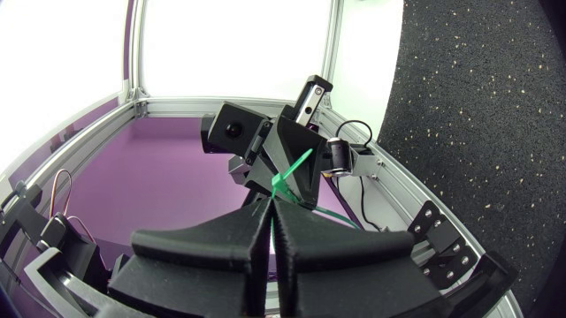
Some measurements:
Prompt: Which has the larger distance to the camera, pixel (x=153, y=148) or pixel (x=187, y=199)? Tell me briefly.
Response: Pixel (x=153, y=148), by depth.

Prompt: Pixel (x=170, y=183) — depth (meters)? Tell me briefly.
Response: About 1.75 meters from the camera.

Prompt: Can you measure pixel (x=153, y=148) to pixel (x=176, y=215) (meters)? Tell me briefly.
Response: Roughly 1.27 meters.

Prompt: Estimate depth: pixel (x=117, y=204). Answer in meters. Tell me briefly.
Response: 1.31 meters or so.

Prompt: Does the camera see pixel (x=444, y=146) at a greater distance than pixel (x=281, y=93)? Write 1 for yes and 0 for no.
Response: 0

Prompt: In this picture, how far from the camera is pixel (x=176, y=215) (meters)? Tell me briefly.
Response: Roughly 1.42 meters.

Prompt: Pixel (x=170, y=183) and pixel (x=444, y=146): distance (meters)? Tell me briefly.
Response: Roughly 2.01 meters.

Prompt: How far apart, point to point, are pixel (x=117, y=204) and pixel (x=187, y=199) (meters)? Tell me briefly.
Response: roughly 0.69 meters

